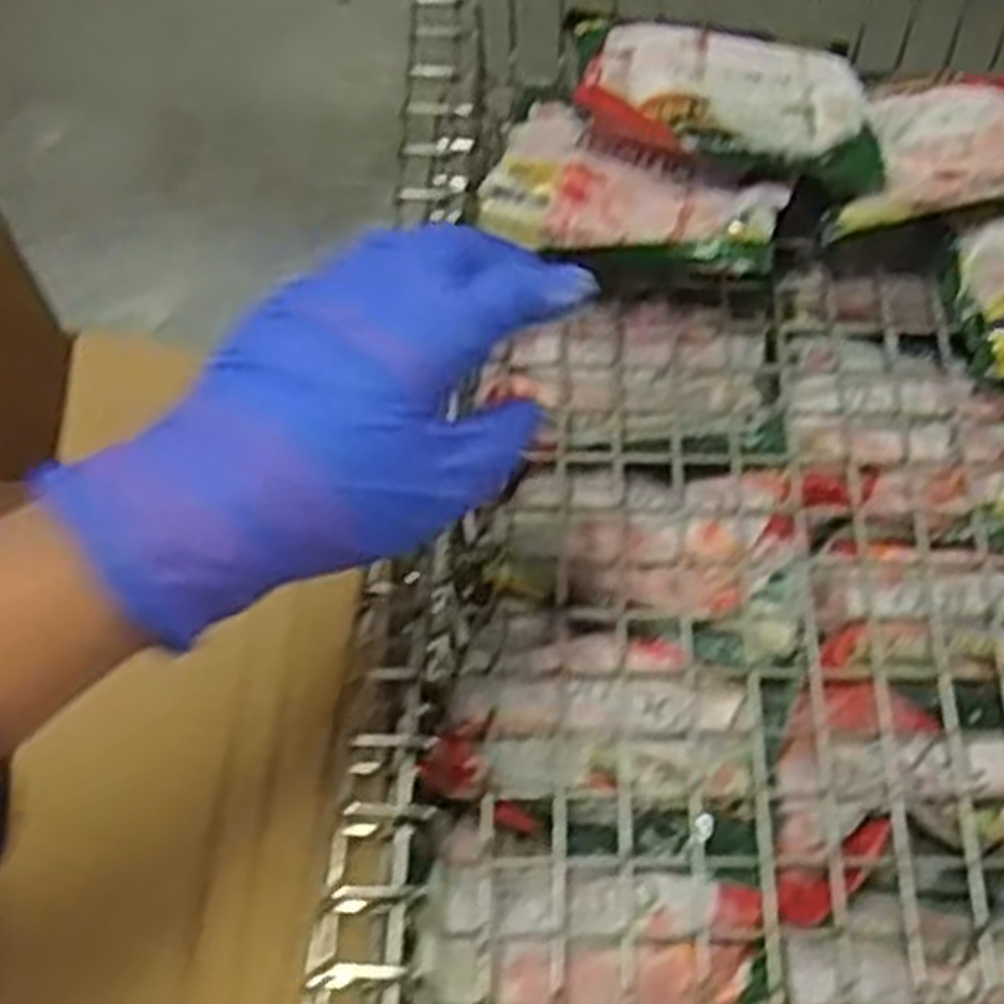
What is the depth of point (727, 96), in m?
0.586
